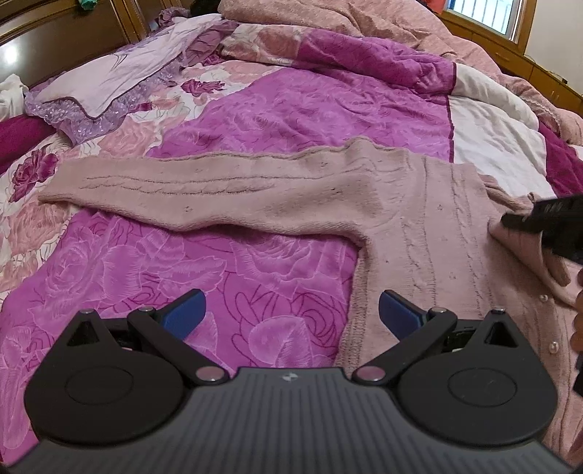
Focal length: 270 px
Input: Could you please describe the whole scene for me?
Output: A beige garment with buttons is spread out on a bed, with one sleeve stretched out to the left and the other side bunched up. The bedding is a patchwork of purple, white and pink floral fabric, with pillows towards the back. Black gripper parts with blue pads show at the bottom, and a blurry dark gripper reaches in from the right.
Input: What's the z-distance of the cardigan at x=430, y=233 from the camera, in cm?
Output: 25.9
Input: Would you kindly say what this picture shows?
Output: It shows a beige buttoned garment laid out on a bed with colourful floral bedding, with dark robot grippers in the foreground and at the right.
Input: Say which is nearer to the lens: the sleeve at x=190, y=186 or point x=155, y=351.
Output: point x=155, y=351
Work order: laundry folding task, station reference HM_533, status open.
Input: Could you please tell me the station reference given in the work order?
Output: The station reference is HM_533.
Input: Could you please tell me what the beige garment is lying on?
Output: A patterned bedspread
